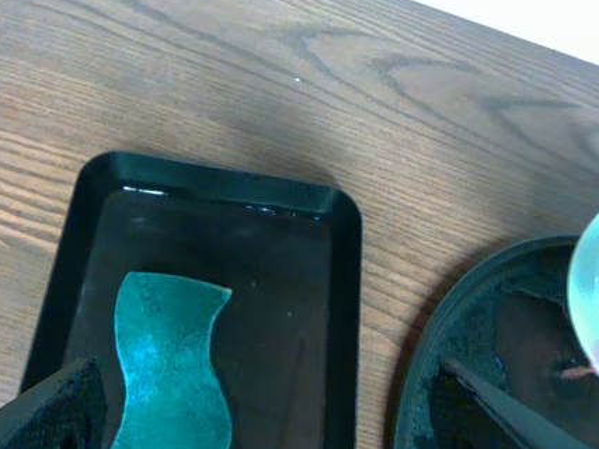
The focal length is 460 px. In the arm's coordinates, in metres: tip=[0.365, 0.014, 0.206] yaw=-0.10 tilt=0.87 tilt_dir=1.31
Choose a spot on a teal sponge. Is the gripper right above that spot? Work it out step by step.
Teal sponge: at (176, 369)
Going straight down, the gripper lands at: (205, 401)
Error right in the picture: about -0.019 m
Error up in the picture: about 0.016 m
Picture right, in the arm's axes = (cos(yaw), sin(yaw)) = (cos(-0.10), sin(-0.10)) = (0.995, -0.100)
Picture up, in the arm's axes = (-sin(yaw), cos(yaw)) = (0.100, 0.995)
Move = error right * picture right + error up * picture up = -0.019 * (0.995, -0.100) + 0.016 * (0.100, 0.995) = (-0.017, 0.018) m
Target = tip + move = (0.365, 0.014) + (-0.017, 0.018) = (0.348, 0.032) m
Distance to move = sqrt((-0.017)^2 + 0.018^2) = 0.025 m
Lined up (within 0.02 m)? 0.025 >= 0.02, so no
